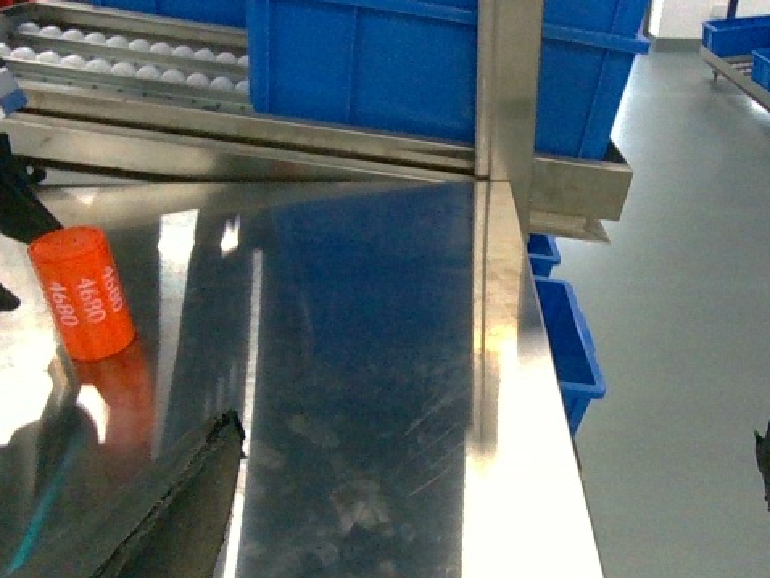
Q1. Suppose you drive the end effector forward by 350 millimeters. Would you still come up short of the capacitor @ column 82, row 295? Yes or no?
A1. no

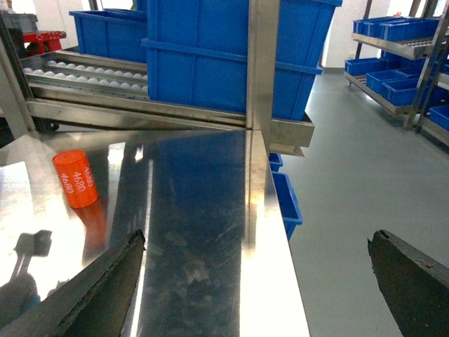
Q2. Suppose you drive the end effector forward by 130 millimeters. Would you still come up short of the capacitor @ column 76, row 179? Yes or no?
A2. yes

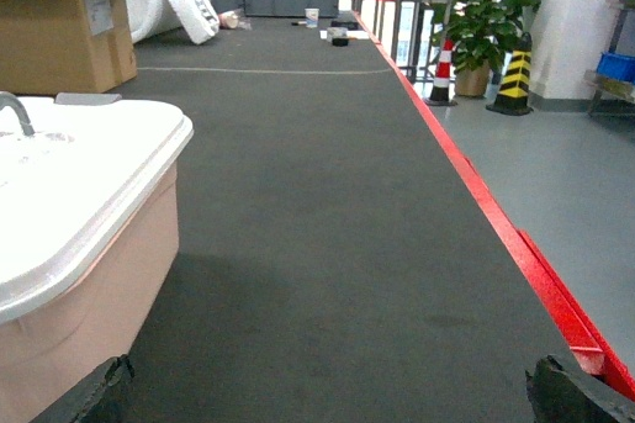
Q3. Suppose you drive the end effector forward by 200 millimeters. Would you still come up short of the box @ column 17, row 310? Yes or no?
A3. no

